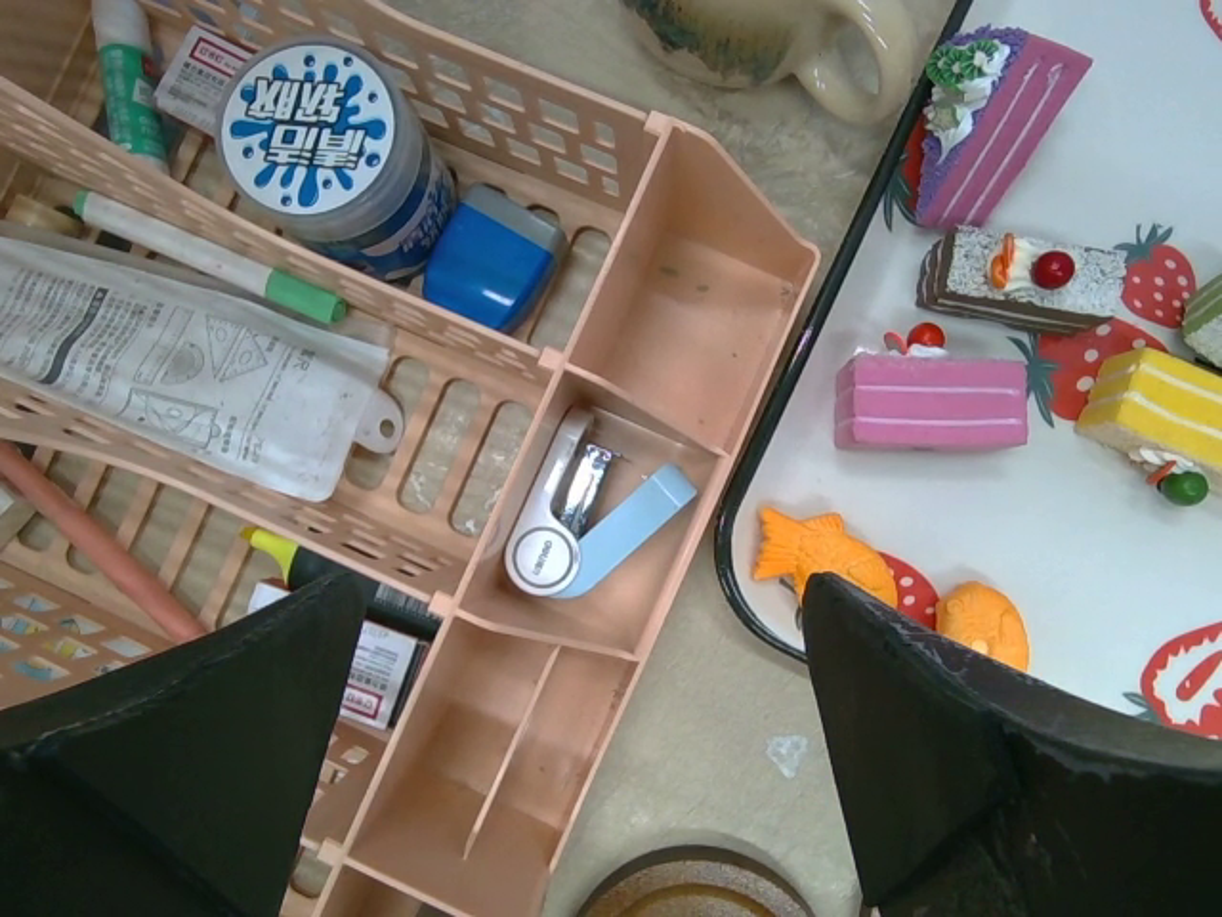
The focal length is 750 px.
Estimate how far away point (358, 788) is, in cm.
25.4
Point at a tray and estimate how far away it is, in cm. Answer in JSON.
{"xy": [1051, 520], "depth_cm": 30.0}
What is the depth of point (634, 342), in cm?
31.0
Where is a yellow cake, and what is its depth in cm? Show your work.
Location: (1152, 400)
Opposite edges: (1151, 447), (1184, 361)
Apparent span = √((1184 - 1151)² + (447 - 361)²) = 92 px
True span ≈ 3.5 cm
Distance from the camera = focal length · true span / apparent span = 750 · 3.5 / 92 = 28.5 cm
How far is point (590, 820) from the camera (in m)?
0.302
